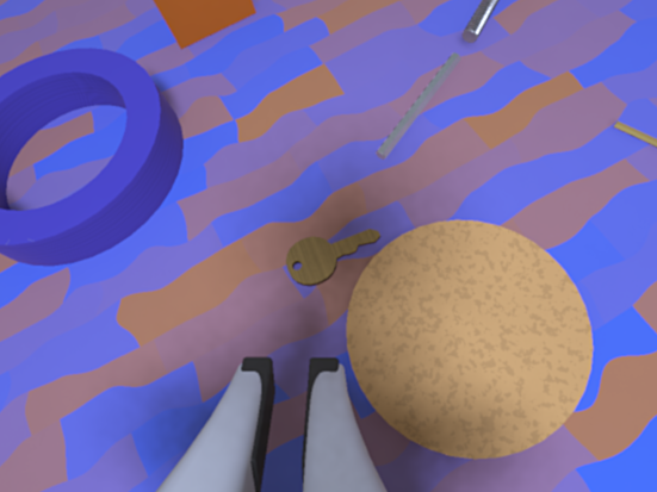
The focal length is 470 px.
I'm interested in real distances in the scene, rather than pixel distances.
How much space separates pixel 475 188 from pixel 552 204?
0.105 feet

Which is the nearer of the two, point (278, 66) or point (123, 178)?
point (123, 178)

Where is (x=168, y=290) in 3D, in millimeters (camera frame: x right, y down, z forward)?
(-68, 19, 204)

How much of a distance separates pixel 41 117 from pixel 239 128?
10.7cm

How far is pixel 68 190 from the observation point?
0.23m

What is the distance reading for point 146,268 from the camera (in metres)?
0.21

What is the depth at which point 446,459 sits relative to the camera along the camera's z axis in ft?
0.53

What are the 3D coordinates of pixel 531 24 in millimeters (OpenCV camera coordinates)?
(102, -112, 231)

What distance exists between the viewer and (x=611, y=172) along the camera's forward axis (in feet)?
0.63

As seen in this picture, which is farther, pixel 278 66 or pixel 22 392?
pixel 278 66

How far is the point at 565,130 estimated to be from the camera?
204 mm

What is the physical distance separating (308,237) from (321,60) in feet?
0.34

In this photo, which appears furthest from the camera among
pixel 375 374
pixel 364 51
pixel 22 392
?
pixel 364 51

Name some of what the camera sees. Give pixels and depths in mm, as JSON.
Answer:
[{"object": "bolt", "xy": [487, 7], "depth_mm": 227}, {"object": "coaster", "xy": [469, 338], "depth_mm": 171}, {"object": "key", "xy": [323, 256], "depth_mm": 195}]

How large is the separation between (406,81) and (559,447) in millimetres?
170

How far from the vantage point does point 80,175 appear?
0.777 feet

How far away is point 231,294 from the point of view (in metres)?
0.20

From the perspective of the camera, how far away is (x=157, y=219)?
0.719ft
